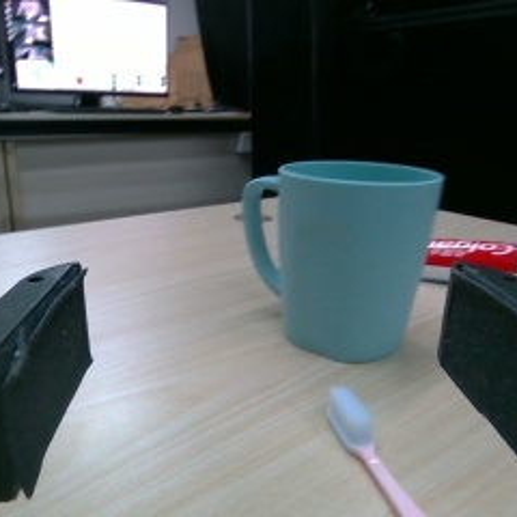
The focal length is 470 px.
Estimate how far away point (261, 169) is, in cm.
149.9
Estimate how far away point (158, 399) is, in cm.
22.5
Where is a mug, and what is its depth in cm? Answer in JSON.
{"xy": [347, 257], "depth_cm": 23.4}
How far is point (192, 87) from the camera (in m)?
2.168
